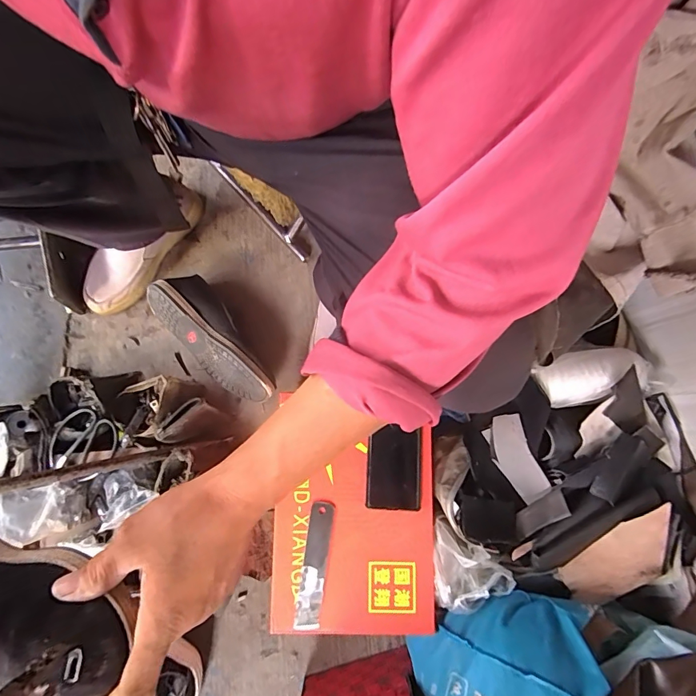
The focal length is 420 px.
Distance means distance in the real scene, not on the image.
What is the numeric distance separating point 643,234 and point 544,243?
353 mm

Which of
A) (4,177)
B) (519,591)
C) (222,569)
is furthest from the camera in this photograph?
(519,591)

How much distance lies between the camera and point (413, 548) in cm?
56.8

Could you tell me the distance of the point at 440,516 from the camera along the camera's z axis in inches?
23.12

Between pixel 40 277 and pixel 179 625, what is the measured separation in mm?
696

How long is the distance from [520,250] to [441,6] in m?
0.122

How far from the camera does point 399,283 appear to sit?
10.65 inches

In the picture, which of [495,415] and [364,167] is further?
[495,415]

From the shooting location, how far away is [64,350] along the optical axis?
28.84 inches

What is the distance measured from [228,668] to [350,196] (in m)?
0.714

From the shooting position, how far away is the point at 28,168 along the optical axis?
0.431 m

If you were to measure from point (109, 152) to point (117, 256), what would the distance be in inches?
12.16

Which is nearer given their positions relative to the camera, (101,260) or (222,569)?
(222,569)

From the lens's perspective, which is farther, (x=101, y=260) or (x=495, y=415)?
(x=101, y=260)

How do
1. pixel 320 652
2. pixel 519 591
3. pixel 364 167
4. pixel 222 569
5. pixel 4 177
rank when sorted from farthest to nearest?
pixel 320 652 > pixel 519 591 > pixel 4 177 > pixel 364 167 > pixel 222 569

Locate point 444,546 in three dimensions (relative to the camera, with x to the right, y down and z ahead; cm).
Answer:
(12.8, 26.5, 56.5)

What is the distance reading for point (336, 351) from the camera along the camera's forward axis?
10.78 inches

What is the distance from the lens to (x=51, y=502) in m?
0.607

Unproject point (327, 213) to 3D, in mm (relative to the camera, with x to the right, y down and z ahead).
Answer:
(-19, -126, 397)

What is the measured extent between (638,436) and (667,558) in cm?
14.2

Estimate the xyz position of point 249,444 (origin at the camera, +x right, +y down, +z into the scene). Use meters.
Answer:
(-0.067, 0.065, 0.286)

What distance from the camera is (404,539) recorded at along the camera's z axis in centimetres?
57.2

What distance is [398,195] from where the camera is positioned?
14.00 inches
